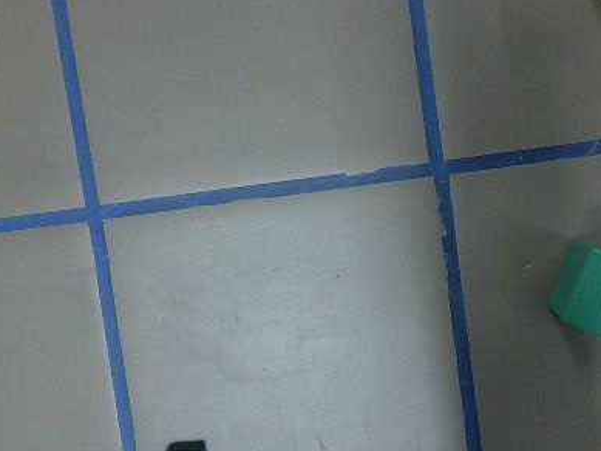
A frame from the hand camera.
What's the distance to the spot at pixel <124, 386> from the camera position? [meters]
about 0.520 meters

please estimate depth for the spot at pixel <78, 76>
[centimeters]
about 49.9 centimeters

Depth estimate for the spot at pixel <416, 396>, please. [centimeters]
about 49.5 centimeters

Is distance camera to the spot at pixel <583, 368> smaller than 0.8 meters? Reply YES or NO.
YES

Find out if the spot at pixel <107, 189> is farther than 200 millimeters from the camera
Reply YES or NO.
YES

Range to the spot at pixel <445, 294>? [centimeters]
about 48.4 centimeters

